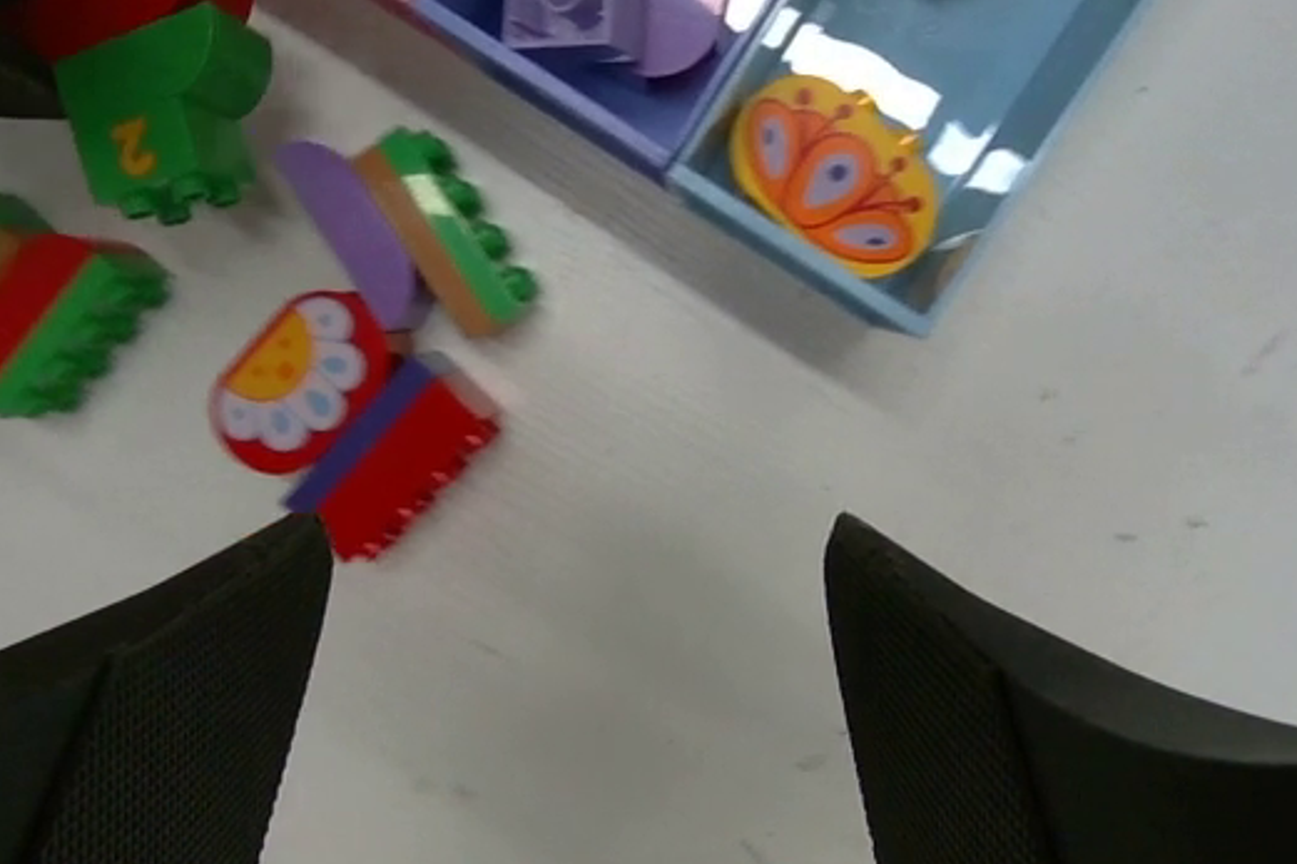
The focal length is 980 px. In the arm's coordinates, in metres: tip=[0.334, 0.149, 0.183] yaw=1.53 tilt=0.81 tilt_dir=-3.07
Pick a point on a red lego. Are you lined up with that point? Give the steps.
Red lego: at (98, 3)
Spot straight below the gripper: (659, 434)
Gap right in the picture ~ -0.141 m
Gap up in the picture ~ 0.116 m
Picture right, in the arm's axes = (cos(yaw), sin(yaw)) = (cos(1.53), sin(1.53)) = (0.041, 0.999)
Picture up, in the arm's axes = (-sin(yaw), cos(yaw)) = (-0.999, 0.041)
Move = gap right * picture right + gap up * picture up = -0.141 * (0.041, 0.999) + 0.116 * (-0.999, 0.041) = (-0.122, -0.136) m
Goal = tip + move = (0.334, 0.149) + (-0.122, -0.136) = (0.212, 0.013) m
Length of the move = sqrt((-0.122)**2 + (-0.136)**2) = 0.183 m
Lined up (within 0.02 m)? 0.183 >= 0.02, so no
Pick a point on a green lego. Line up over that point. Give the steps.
Green lego: at (158, 95)
Spot straight below the gripper: (659, 434)
Gap right in the picture ~ -0.125 m
Gap up in the picture ~ 0.093 m
Picture right, in the arm's axes = (cos(yaw), sin(yaw)) = (cos(1.53), sin(1.53)) = (0.041, 0.999)
Picture up, in the arm's axes = (-sin(yaw), cos(yaw)) = (-0.999, 0.041)
Move = gap right * picture right + gap up * picture up = -0.125 * (0.041, 0.999) + 0.093 * (-0.999, 0.041) = (-0.098, -0.121) m
Goal = tip + move = (0.334, 0.149) + (-0.098, -0.121) = (0.236, 0.028) m
Length of the move = sqrt((-0.098)**2 + (-0.121)**2) = 0.156 m
Lined up already (within 0.02 m)? 0.156 >= 0.02, so no
